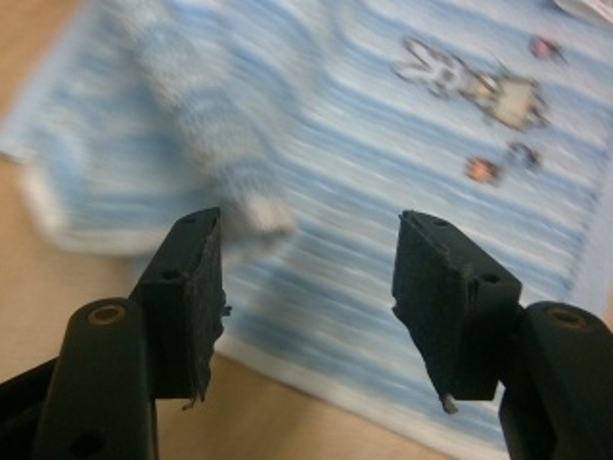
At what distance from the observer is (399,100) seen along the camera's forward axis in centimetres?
16.9

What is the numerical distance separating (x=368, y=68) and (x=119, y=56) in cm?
10.2

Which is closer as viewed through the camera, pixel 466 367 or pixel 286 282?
pixel 466 367

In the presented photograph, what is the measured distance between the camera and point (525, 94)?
0.569ft

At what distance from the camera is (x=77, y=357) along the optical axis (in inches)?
2.28

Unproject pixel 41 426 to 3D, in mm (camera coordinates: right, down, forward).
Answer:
(-32, 24, 47)

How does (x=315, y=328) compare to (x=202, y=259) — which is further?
(x=315, y=328)

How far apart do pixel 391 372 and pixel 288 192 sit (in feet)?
0.24

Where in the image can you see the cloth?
[441,173]

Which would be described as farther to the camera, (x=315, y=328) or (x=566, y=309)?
(x=315, y=328)

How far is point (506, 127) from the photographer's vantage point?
170mm

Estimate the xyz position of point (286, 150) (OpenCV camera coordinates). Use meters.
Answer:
(-0.008, -0.031, 0.160)

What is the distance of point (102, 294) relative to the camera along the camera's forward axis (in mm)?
143

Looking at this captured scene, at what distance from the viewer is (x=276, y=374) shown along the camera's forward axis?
0.14 m

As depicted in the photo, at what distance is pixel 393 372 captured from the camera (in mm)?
147

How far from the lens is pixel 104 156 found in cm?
15.4

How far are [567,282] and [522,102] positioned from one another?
0.236ft

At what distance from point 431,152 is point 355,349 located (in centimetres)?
8.0
